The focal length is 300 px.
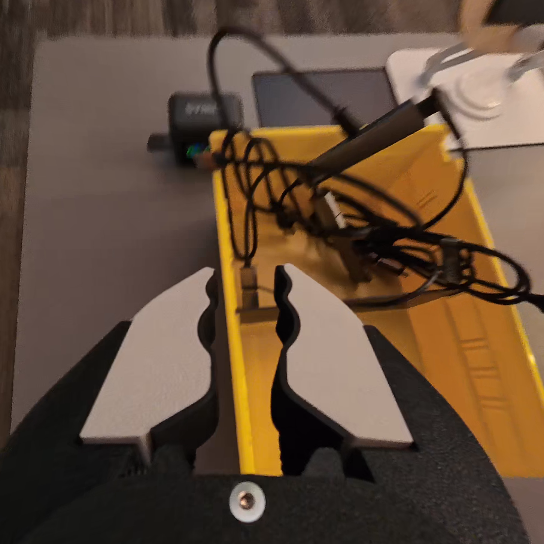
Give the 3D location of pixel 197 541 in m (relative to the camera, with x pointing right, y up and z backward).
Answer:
(-0.011, -0.040, -0.042)

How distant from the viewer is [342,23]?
157.0cm

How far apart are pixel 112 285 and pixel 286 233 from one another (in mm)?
190

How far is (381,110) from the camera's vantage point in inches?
16.77

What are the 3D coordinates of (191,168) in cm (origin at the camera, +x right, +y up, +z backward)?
(-9.6, 12.0, -35.5)

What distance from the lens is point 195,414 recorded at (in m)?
0.065

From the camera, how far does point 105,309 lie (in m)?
0.288

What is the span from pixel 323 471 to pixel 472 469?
0.096 ft

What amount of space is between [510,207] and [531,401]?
0.892ft

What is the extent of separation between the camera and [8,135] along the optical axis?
1.141 meters

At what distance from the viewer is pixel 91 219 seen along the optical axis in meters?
0.317

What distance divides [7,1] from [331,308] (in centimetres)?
212.8

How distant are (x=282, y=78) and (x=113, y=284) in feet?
1.125

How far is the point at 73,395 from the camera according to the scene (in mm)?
65

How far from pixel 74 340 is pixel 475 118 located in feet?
1.829

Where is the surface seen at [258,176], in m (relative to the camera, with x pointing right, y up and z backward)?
(-0.013, 0.082, -0.267)

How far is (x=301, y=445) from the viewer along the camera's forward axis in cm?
7.1

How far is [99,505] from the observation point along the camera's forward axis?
0.044 metres
